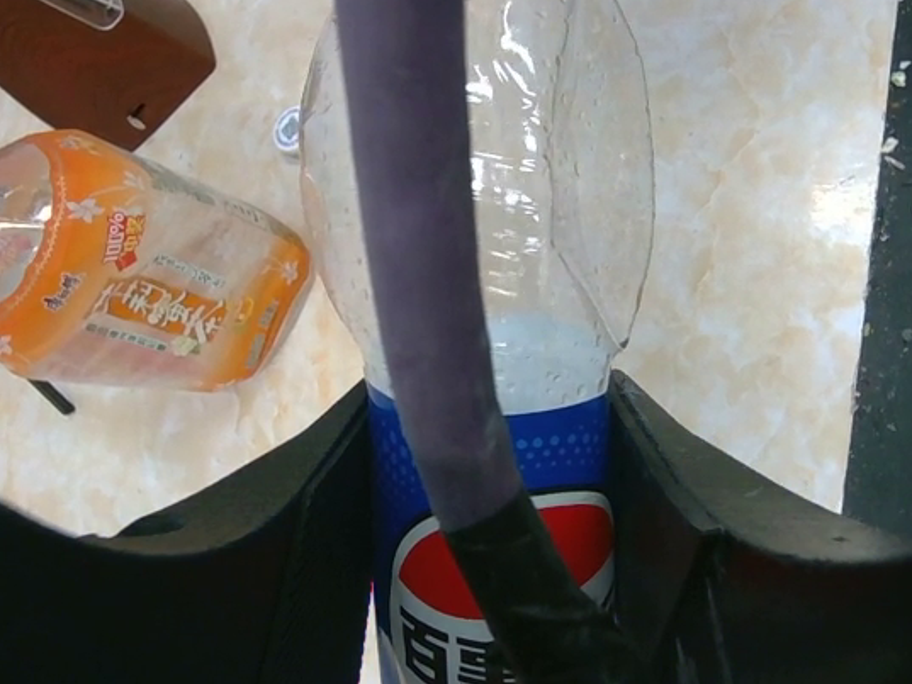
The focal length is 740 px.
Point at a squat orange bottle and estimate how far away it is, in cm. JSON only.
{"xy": [109, 269], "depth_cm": 29.8}
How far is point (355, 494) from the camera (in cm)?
10.7
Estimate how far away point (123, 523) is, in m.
0.429
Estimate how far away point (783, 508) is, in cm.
7.9
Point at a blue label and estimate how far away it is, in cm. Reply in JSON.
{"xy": [568, 450], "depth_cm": 10.7}
